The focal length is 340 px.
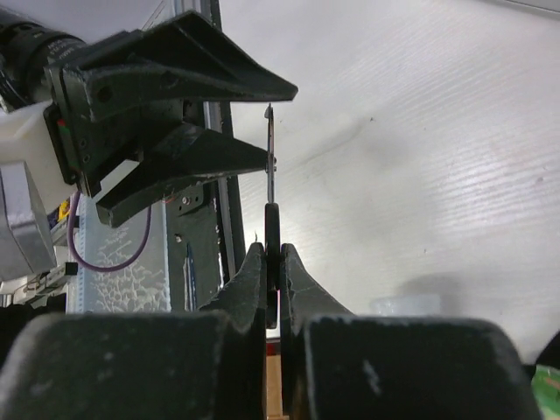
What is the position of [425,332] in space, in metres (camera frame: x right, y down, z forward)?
(0.014, 0.012, 0.033)

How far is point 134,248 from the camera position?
560 mm

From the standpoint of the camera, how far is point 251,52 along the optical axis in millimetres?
410

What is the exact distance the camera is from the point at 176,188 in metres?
0.23

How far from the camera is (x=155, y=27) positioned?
180 mm

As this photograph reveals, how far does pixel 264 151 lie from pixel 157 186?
8.0 cm

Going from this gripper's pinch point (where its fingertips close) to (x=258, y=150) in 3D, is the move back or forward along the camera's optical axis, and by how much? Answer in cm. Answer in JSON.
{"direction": "forward", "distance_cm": 10.1}

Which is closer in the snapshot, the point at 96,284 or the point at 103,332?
the point at 103,332

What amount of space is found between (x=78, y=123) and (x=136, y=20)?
59.1 cm

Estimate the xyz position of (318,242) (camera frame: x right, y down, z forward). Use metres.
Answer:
(0.035, 0.029, 0.310)

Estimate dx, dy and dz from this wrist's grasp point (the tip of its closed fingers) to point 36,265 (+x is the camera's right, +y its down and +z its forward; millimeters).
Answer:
(-107, 8, 2)

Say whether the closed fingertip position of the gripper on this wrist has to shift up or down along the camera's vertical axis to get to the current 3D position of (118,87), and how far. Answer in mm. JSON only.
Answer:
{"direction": "up", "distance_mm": 72}

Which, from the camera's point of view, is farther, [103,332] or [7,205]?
[7,205]

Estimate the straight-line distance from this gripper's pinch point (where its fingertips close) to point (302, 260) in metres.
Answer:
0.17

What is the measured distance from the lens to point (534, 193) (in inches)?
7.94

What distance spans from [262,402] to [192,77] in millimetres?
154

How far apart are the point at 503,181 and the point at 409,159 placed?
0.07 m

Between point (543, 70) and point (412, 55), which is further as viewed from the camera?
point (412, 55)

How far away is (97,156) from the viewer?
187mm

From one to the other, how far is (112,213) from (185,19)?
4.72 inches

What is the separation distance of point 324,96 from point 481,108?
0.461ft

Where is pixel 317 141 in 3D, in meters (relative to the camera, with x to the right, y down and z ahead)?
(0.035, -0.066, 0.324)

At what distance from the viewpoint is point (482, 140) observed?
0.22m

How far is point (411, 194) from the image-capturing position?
254mm

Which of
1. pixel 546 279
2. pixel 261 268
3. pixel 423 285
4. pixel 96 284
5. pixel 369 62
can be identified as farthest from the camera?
pixel 96 284

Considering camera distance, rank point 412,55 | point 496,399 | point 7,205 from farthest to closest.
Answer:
point 412,55 > point 7,205 > point 496,399

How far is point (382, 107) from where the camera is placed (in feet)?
0.91
